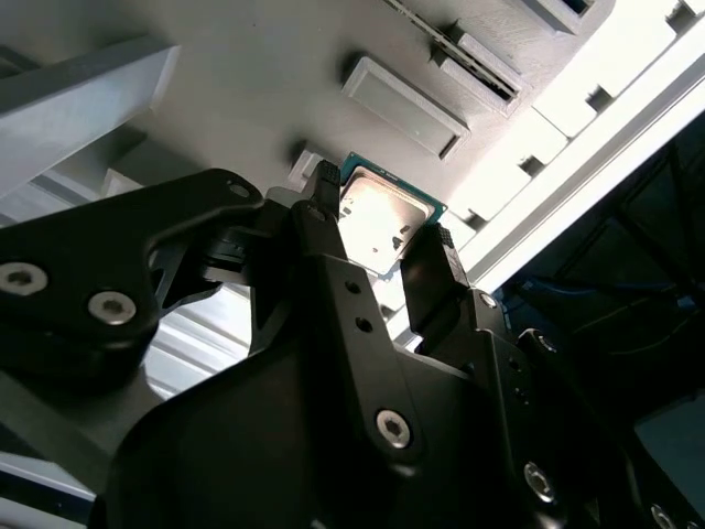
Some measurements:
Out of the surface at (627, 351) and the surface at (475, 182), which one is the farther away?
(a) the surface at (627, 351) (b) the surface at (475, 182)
(a) the surface at (627, 351)
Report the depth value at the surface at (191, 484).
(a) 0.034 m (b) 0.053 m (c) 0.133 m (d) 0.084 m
(b) 0.053 m
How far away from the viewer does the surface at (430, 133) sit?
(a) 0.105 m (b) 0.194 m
(b) 0.194 m
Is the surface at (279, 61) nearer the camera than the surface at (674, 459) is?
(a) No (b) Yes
(b) Yes
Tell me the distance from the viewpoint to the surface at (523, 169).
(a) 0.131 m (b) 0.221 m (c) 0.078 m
(b) 0.221 m
